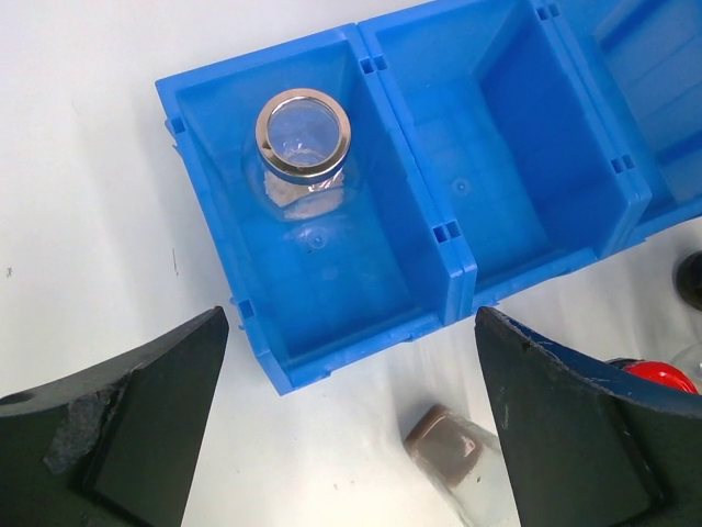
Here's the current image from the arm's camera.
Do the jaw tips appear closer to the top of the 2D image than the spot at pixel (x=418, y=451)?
yes
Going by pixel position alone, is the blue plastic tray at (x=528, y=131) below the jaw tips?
no
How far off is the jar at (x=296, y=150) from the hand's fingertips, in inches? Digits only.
7.4
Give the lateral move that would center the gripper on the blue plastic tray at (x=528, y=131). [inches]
right 6.5
